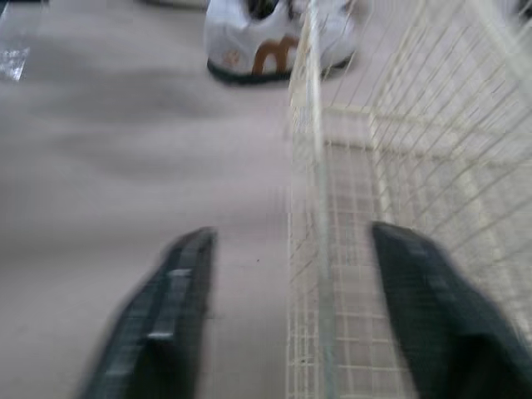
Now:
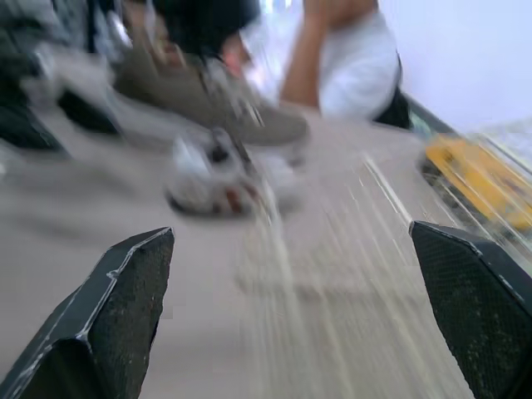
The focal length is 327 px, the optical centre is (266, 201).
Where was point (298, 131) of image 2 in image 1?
out of view
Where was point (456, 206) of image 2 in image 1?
out of view
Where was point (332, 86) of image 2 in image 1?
out of view
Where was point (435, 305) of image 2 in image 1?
on the gripper
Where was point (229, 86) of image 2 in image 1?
out of view
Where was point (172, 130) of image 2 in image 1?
out of view
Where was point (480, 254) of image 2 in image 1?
on the gripper
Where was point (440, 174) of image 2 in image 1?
out of view
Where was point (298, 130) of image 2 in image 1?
out of view
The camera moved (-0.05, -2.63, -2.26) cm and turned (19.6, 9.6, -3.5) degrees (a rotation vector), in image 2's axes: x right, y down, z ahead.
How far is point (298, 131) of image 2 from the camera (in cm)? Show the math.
In image 1: out of view, so can't triangulate
Depth ≈ 41.4 cm
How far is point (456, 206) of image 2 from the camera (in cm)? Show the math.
In image 1: out of view, so can't triangulate
Depth ≈ 47.0 cm
